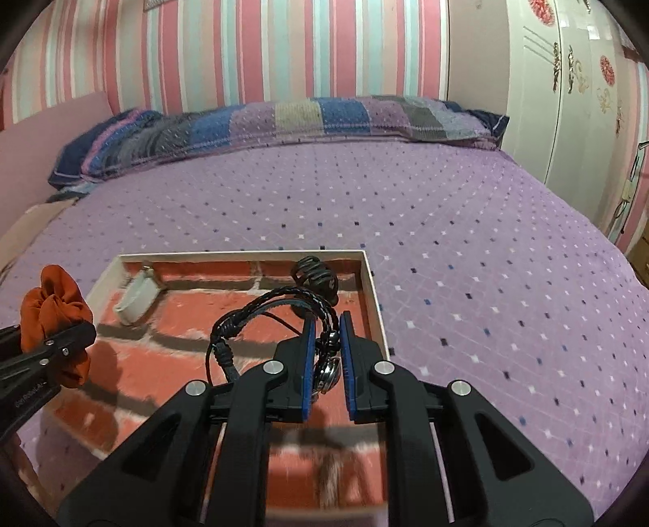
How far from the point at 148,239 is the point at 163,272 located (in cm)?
13.1

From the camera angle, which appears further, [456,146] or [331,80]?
[331,80]

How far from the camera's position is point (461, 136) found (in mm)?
819

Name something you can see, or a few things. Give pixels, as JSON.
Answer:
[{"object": "black braided cord bracelet", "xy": [279, 298]}, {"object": "black coiled hair tie", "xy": [316, 278]}]

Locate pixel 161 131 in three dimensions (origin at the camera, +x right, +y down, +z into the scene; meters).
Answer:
(-0.669, -0.523, 0.777)

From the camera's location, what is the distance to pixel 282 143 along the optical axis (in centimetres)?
77.3

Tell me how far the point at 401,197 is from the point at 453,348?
12.23 inches

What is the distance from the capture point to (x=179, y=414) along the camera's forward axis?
0.049 m

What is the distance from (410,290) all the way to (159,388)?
27.2 cm

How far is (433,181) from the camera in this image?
1.657 feet

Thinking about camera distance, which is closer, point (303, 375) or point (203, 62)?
point (303, 375)

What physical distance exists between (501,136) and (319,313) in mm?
1182

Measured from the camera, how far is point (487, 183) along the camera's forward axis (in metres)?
0.524

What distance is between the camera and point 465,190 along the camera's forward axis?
474 mm

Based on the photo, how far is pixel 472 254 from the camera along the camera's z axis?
0.999 ft

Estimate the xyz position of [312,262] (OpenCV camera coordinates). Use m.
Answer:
(-0.010, 0.003, 0.233)

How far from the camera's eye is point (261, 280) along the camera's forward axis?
27.6 centimetres

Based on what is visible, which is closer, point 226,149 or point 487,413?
point 487,413
